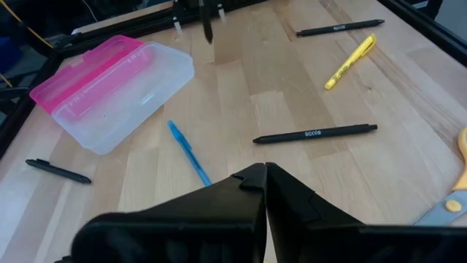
1. Looking through the camera, which side of the black pen at (39, 164) does the blue pen at (177, 134) sit on, right or left?
Right.
2. If this photo were cropped to just its right half, would most of the black pen at (39, 164) survive the crop?
No.
